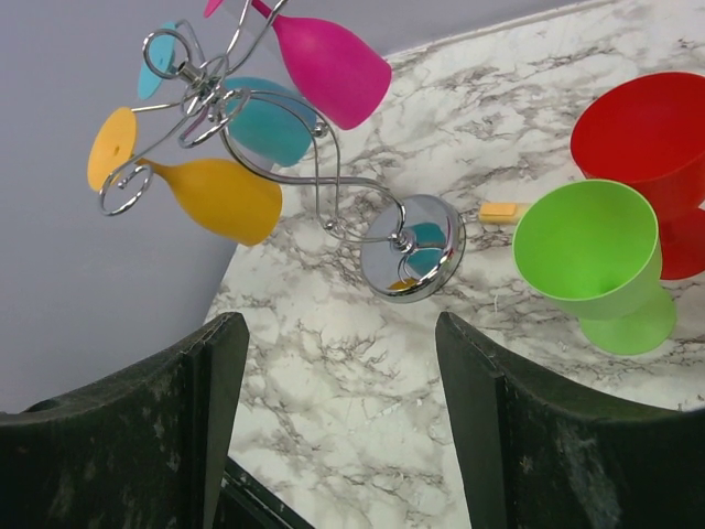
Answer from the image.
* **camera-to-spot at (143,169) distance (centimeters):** 30.6
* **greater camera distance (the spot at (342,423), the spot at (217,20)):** spot at (217,20)
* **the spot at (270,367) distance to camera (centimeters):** 64.3
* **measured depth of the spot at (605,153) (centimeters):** 29.7
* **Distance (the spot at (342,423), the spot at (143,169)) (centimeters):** 36.6
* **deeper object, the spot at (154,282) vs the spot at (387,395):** spot at (154,282)
